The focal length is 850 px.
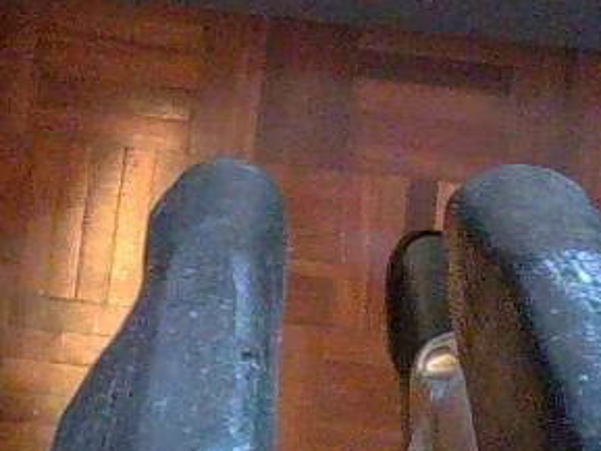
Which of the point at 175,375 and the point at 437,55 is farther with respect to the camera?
the point at 437,55

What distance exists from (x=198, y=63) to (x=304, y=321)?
0.224 metres

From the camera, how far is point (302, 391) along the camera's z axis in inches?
26.72

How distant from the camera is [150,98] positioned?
26.16 inches

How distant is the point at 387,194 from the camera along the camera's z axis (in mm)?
665

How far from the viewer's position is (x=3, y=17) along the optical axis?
0.662 metres

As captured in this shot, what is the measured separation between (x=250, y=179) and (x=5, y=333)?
64.0cm

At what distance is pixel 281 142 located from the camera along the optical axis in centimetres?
66.4

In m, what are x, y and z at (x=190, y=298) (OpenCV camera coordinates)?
(-0.009, 0.006, 0.070)

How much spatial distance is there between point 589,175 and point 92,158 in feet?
1.311

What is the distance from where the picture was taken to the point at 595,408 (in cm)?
6.2

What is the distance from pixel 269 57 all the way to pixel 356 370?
0.261 meters

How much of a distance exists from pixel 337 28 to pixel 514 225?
594 mm

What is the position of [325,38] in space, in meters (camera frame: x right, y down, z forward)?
(0.019, -0.150, 0.657)

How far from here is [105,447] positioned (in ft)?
0.196

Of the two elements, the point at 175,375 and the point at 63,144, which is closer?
the point at 175,375

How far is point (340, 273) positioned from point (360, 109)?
132 mm

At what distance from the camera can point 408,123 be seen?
2.167 ft

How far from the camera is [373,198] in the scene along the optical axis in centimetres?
66.5

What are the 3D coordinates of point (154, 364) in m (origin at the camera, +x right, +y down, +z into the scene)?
(-0.011, 0.010, 0.064)

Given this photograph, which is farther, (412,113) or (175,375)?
(412,113)
